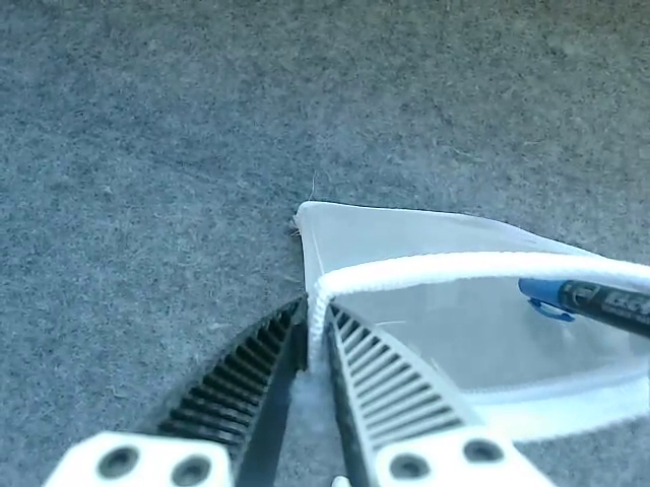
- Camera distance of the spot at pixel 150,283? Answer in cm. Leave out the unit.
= 29.6
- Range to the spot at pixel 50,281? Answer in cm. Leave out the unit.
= 29.1
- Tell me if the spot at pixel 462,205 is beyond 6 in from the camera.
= Yes.
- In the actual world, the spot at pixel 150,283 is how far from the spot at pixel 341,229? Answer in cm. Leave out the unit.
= 12.9
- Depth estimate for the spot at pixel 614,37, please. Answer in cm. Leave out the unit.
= 36.0
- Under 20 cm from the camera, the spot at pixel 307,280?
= No.
